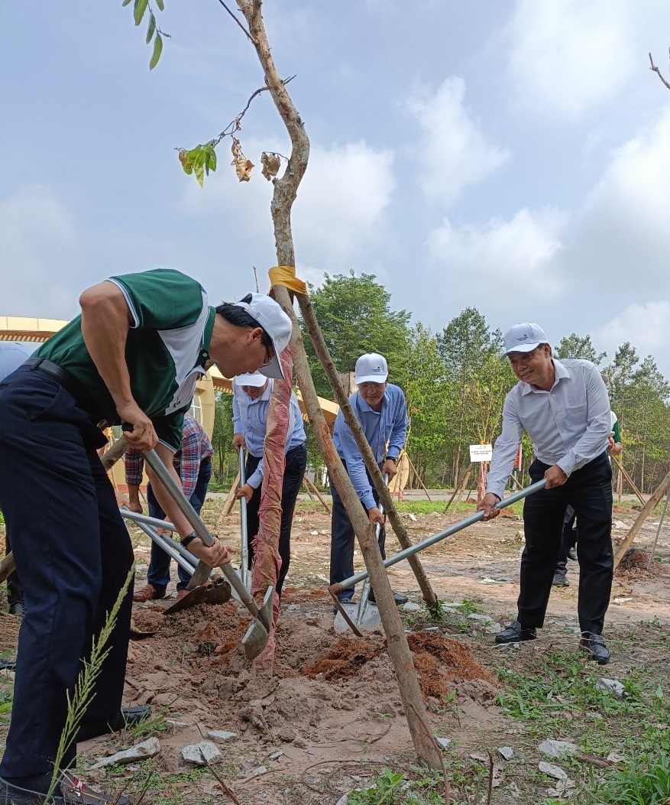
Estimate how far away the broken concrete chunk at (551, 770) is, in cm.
250.6
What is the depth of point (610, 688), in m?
3.430
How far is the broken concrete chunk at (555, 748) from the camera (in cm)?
270.1
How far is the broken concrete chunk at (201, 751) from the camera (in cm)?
251.2
